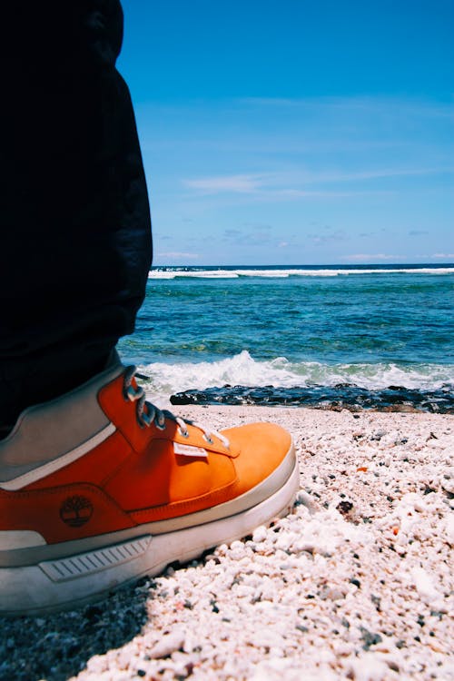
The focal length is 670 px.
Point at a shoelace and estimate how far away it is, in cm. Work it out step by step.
Location: (162, 413)
Edge pixels: (123, 389), (228, 447)
Apparent size = sqrt((228 - 123)^2 + (447 - 389)^2) = 120 px
Actual size ≈ 11.0 cm
Depth = focal length * actual size / apparent size = 670 * 11.0 / 120 = 61.4 cm
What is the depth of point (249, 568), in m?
0.61
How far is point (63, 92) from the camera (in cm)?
51.9
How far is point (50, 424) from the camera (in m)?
0.55
